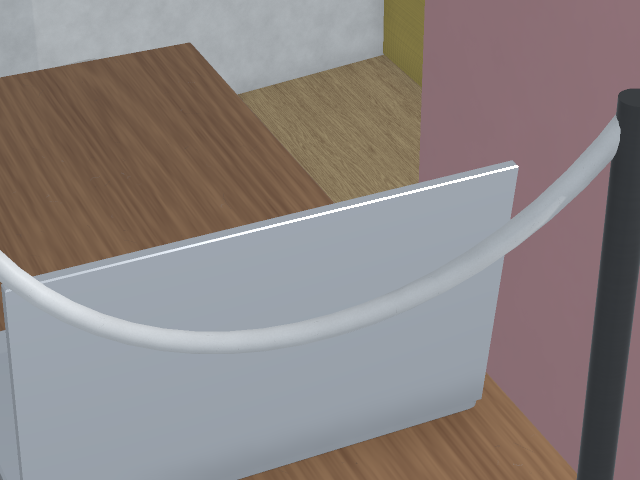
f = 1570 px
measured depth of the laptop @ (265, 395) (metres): 1.06
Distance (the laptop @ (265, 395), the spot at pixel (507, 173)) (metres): 0.22
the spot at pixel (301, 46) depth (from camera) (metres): 3.65
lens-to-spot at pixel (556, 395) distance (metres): 1.75
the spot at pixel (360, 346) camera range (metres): 1.07
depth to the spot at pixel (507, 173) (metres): 1.03
